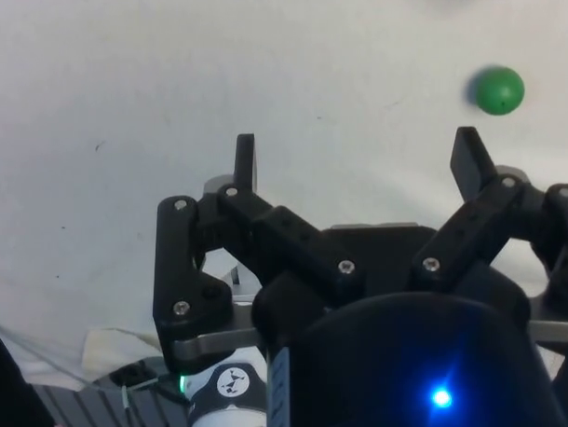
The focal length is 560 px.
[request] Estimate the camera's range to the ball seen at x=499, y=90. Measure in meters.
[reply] Looks like 0.512 m.
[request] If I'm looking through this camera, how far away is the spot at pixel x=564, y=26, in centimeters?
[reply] Its depth is about 50.9 cm.
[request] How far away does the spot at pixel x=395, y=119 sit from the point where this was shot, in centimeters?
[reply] Roughly 57.1 cm from the viewpoint.
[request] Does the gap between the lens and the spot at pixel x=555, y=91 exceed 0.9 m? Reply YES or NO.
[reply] NO
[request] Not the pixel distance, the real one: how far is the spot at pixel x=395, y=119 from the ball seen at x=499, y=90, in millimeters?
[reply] Straight line: 101 mm.
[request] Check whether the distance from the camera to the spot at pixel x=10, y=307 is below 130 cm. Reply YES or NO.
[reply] YES
